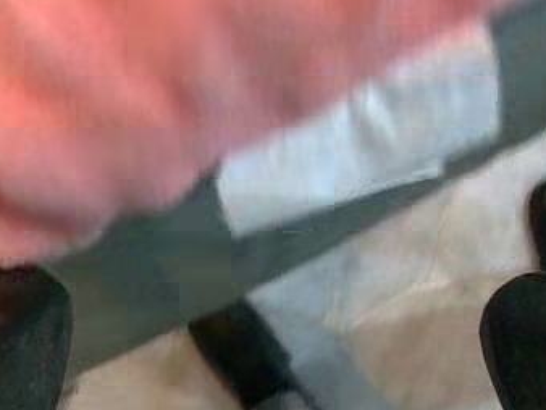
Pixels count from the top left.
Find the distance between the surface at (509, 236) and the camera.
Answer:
64.6cm
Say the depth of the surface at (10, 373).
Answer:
7.2cm
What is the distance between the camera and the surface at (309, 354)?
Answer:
62.4cm
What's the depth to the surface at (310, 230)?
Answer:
19.4cm
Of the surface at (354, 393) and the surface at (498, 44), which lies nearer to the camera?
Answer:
the surface at (498, 44)
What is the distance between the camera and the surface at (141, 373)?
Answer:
61.2cm
